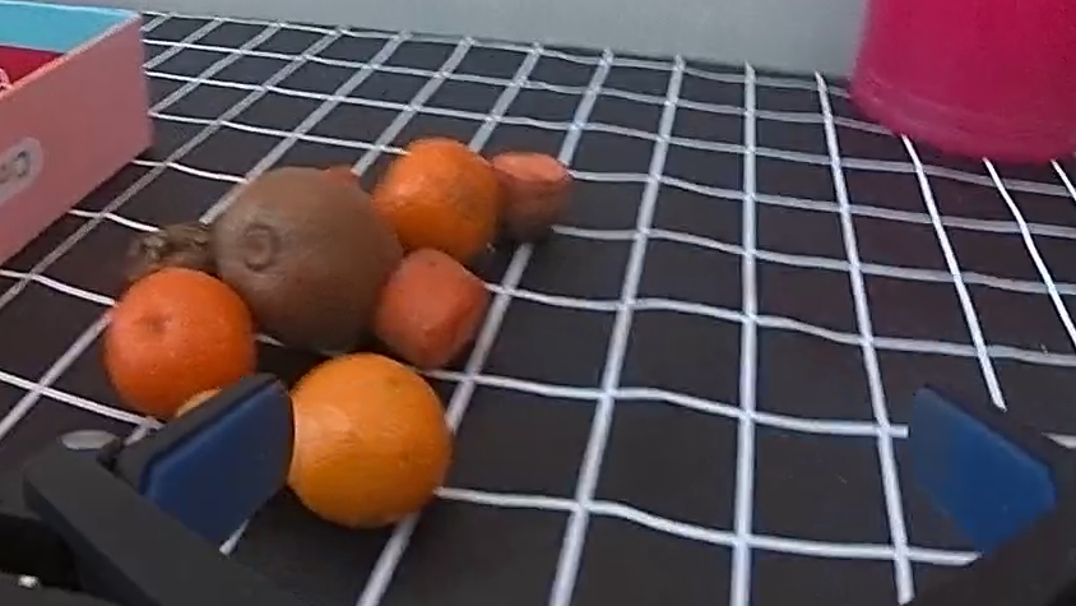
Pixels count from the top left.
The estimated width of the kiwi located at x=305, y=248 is 4.6 cm.
